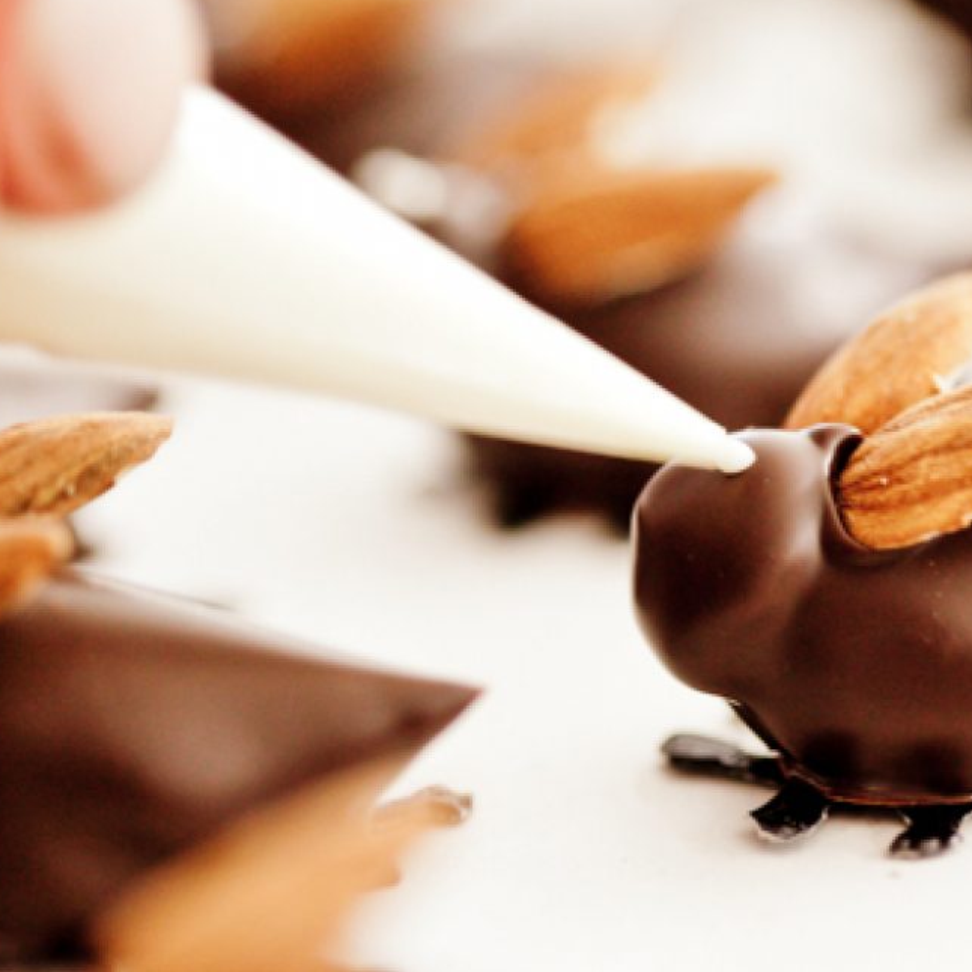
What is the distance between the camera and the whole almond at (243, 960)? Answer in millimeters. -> It's roughly 164 mm from the lens.
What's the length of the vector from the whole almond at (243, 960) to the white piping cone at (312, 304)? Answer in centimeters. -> Roughly 3.3 cm in a straight line.
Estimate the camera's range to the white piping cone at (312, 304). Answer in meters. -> 0.175 m, roughly.
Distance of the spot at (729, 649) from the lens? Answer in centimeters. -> About 20.8 cm from the camera.
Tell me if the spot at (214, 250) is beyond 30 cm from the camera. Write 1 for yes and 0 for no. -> 0
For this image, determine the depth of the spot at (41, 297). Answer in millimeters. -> Roughly 169 mm from the viewpoint.
